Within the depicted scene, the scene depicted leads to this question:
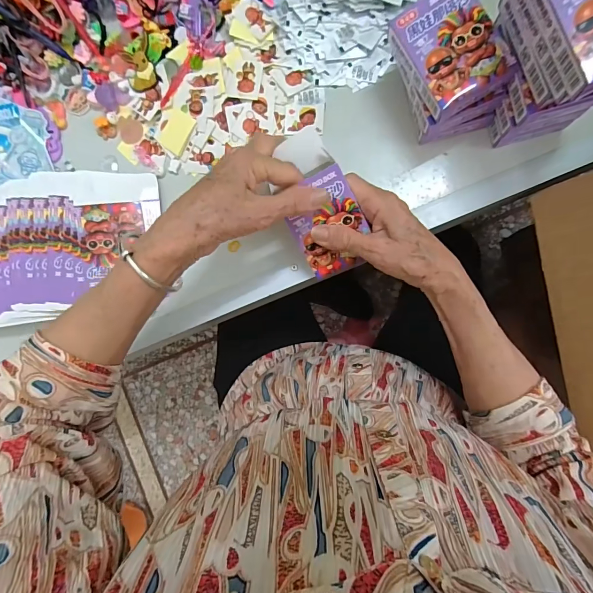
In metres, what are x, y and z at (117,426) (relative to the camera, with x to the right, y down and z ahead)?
(-0.537, 0.395, 1.057)

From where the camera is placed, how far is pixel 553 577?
0.169m

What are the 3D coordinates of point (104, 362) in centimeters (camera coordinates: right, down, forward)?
(-14.7, 5.2, 27.4)

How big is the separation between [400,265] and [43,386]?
280mm

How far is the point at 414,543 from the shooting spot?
0.576 feet

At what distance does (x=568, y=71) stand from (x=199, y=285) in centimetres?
34.8

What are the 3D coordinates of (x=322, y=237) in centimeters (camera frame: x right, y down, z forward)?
(2.3, -5.0, 31.3)

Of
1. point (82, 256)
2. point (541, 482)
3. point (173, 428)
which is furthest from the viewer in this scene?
point (173, 428)

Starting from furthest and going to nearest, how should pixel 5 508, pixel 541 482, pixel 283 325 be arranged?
pixel 283 325 → pixel 541 482 → pixel 5 508

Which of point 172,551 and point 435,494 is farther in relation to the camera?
point 435,494

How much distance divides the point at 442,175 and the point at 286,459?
0.306 m

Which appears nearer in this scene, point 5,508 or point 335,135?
point 5,508

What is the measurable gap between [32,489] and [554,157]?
0.492 m

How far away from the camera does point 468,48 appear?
0.970 ft

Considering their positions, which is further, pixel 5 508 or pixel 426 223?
pixel 426 223

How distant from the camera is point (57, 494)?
0.691 feet

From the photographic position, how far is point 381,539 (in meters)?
0.178

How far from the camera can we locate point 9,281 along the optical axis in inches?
15.13

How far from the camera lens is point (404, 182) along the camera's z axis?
0.366 m

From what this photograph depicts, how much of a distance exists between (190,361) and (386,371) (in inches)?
31.05

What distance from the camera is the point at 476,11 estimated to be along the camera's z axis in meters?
0.295

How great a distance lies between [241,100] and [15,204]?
26.4cm

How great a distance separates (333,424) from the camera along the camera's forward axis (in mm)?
280
